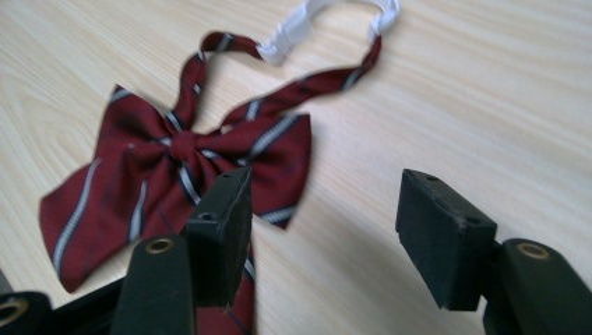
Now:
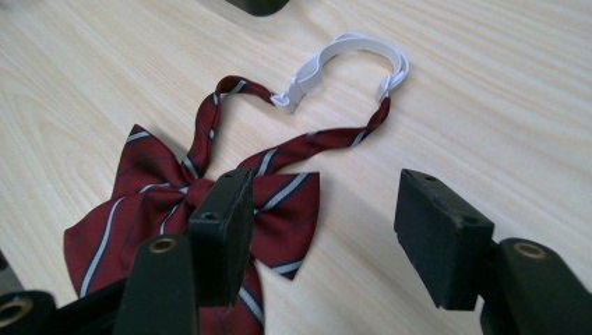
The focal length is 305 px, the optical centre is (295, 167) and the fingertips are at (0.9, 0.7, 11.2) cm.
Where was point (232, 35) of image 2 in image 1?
[218, 1]
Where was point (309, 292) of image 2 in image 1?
[304, 242]
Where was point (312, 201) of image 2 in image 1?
[302, 142]
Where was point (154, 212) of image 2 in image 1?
[136, 171]
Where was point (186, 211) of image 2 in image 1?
[170, 165]
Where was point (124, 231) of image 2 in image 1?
[104, 191]
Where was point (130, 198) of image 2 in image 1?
[110, 159]
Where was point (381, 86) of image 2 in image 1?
[371, 26]
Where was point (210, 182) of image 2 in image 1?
[194, 134]
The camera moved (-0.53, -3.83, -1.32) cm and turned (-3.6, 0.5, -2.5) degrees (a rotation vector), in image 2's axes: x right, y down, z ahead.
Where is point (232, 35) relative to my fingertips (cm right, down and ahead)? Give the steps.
Same point in image 1: (218, 1)
Lens distortion: small
Without the rotation = (218, 1) rotated by (3.6, -0.5, 2.5) degrees = (220, -29)
Disparity in y = -29 - 35 = -64 px
Pixels from centre = -29 - 167 = -196 px
Depth = (focal length × move down - pixels from centre × move ahead) / disparity = (305 × (-3.83) - (-196) × (-1.32)) / (-64) = (-1168.15 - 258.72) / (-64) = -1426.87 / (-64) = 22.3 cm
Right of the camera = (x - centre x) × depth / focal length = (232 - 295) × 22.3 / 305 = -4.6 cm
Down from the camera = (y - centre y) × depth / focal length = (35 - 167) × 22.3 / 305 = -9.7 cm
Offset = (right, down, depth) - fingertips = (-4.6, -9.7, 22.3) - (0.9, 0.7, 11.2) = (-5.5, -10.4, 11.1) cm
Between the fingers? no
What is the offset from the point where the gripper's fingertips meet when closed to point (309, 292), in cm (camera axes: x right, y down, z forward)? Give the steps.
Same point in image 1: (304, 242)
Lens distortion: small
Without the rotation = (304, 242) rotated by (3.6, -0.5, 2.5) degrees = (298, 222)
Disparity in y = 222 - 292 = -70 px
Pixels from centre = 222 - 167 = 55 px
Depth = (focal length × move down - pixels from centre × move ahead) / disparity = (305 × (-3.83) - 55 × (-1.32)) / (-70) = (-1168.15 - (-72.6)) / (-70) = -1095.55 / (-70) = 15.7 cm
Right of the camera = (x - centre x) × depth / focal length = (309 - 295) × 15.7 / 305 = 0.7 cm
Down from the camera = (y - centre y) × depth / focal length = (292 - 167) × 15.7 / 305 = 6.4 cm
Offset = (right, down, depth) - fingertips = (0.7, 6.4, 15.7) - (0.9, 0.7, 11.2) = (-0.2, 5.7, 4.5) cm
Between the fingers? no
